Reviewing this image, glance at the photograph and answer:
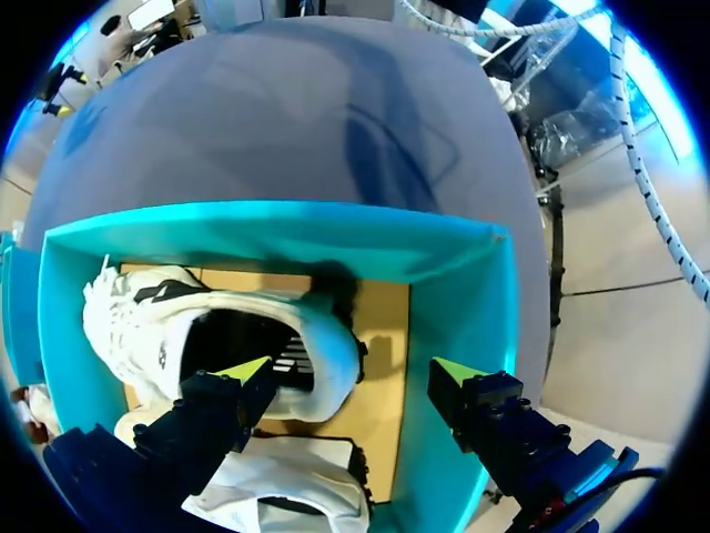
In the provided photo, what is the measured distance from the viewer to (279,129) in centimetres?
24.3

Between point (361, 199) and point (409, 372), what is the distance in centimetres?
18.2

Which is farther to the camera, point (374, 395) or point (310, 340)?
point (374, 395)

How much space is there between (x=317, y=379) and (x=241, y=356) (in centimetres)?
9.2

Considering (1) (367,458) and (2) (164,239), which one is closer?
(2) (164,239)

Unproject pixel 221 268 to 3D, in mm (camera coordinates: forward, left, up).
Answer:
(197, 124, 4)

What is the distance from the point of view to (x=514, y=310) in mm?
90

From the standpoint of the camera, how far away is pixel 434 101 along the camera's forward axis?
283 millimetres

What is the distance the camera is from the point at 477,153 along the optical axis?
274 millimetres

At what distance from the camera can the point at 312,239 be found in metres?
0.112

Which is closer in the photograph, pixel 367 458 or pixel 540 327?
pixel 367 458

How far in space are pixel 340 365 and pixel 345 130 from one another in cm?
26.5

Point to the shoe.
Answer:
(221,322)

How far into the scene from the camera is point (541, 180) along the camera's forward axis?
128.2cm

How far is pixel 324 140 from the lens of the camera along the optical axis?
0.247 m

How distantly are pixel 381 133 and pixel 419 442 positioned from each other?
1.109 ft

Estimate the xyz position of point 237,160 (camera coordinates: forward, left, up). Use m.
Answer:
(0.232, 0.137, 0.133)

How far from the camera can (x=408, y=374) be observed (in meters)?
0.210
